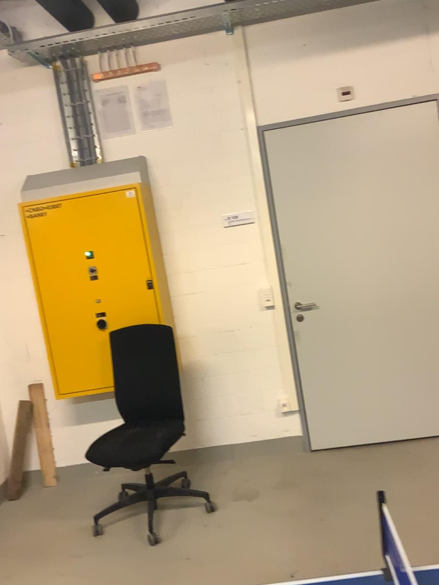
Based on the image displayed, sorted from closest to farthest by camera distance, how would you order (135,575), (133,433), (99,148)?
(135,575) < (133,433) < (99,148)

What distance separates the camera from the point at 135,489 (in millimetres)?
3922

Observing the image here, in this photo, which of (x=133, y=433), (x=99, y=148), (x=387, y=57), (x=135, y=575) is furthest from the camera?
(x=99, y=148)

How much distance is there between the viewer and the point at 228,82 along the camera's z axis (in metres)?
3.90

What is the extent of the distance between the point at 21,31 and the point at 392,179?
2641 mm

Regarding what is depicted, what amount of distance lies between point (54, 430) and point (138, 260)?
4.77 ft

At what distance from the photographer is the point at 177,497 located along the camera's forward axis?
12.1 feet

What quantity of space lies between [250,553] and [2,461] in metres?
2.06

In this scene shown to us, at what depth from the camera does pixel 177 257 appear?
4.07 metres

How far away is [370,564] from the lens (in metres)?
2.84

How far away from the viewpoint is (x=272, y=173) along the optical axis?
3917 millimetres

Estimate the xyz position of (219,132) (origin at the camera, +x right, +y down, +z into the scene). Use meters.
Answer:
(0.00, -1.07, 3.94)

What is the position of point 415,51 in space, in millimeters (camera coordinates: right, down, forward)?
(1263, -1558, 3746)

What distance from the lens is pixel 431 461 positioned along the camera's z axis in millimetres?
3664

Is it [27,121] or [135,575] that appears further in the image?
[27,121]

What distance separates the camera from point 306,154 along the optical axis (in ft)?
12.7

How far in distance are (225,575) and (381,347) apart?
1.84 meters

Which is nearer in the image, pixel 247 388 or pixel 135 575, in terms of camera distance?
pixel 135 575

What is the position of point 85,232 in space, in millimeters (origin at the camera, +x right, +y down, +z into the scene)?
(-853, -383, 3801)

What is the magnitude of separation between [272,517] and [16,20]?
11.4ft

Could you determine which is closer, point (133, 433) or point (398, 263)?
point (133, 433)

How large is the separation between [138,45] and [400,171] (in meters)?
1.88

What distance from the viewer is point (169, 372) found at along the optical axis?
12.0 ft
